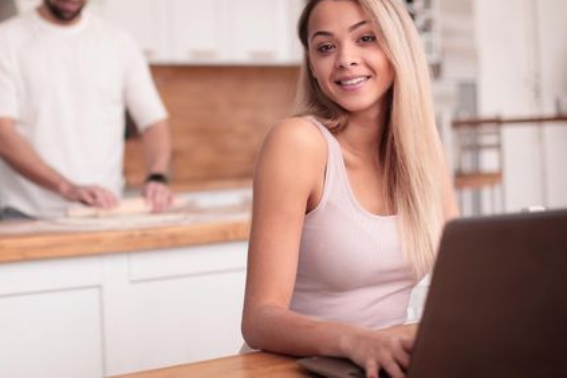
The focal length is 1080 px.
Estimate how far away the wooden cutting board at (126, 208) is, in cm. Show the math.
Endpoints: (66, 212), (186, 200)
Actual size ≈ 33.1 cm
Size in the image = √((186 - 66)² + (212 - 200)²) = 121 px
Depth = focal length × actual size / size in the image = 1080 × 33.1 / 121 = 295.4 cm
